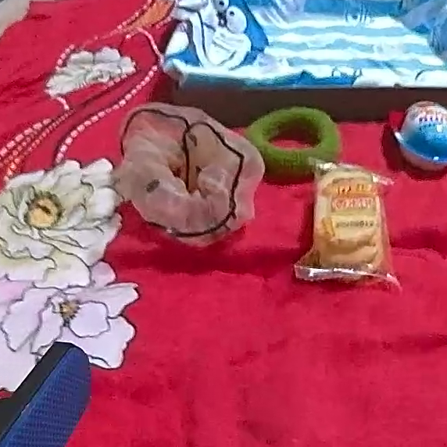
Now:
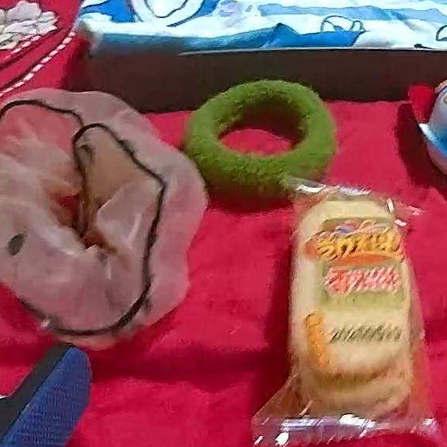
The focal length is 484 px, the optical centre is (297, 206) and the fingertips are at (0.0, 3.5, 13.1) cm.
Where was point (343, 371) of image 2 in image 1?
[342, 241]
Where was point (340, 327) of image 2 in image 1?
[340, 221]
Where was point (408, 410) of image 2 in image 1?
[379, 270]
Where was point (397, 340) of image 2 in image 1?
[371, 228]
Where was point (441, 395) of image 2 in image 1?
[399, 270]
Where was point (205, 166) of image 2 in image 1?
[261, 152]
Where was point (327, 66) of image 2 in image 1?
[336, 98]
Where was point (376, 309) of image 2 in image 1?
[359, 215]
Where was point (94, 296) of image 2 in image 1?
[199, 215]
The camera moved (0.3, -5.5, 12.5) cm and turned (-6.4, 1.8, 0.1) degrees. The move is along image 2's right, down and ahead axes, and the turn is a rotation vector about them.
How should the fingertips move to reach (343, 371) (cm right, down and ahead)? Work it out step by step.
In image 1: (342, 241)
Lens distortion: small
Without the rotation = (342, 241) rotated by (6.4, -1.8, -0.1) degrees = (327, 187)
Disparity in y = 187 − 371 = -184 px
Pixels from centre = 187 − 206 = -19 px
Depth = (focal length × move down − pixels from centre × move ahead) / disparity = (484 × (-5.5) − (-19) × 12.5) / (-184) = (-2662 − (-237.5)) / (-184) = -2424.5 / (-184) = 13.2 cm
Right of the camera ≈ 1.3 cm
Down from the camera ≈ 4.7 cm
Offset = (right, down, depth) − fingertips = (1.3, 4.7, 13.2) − (0.0, 3.5, 13.1) = (1.3, 1.2, 0.1) cm
Between the fingers? maybe
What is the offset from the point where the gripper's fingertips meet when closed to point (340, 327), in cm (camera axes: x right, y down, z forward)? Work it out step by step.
In image 1: (340, 221)
Lens distortion: small
Without the rotation = (340, 221) rotated by (6.4, -1.8, -0.1) degrees = (325, 167)
Disparity in y = 167 − 327 = -160 px
Pixels from centre = 167 − 206 = -39 px
Depth = (focal length × move down − pixels from centre × move ahead) / disparity = (484 × (-5.5) − (-39) × 12.5) / (-160) = (-2662 − (-487.5)) / (-160) = -2174.5 / (-160) = 13.6 cm
Right of the camera = (x − centre x) × depth / focal length = (340 − 297) × 13.6 / 484 = 1.2 cm
Down from the camera = (y − centre y) × depth / focal length = (327 − 206) × 13.6 / 484 = 3.4 cm
Offset = (right, down, depth) − fingertips = (1.2, 3.4, 13.6) − (0.0, 3.5, 13.1) = (1.2, -0.1, 0.5) cm
Between the fingers? maybe
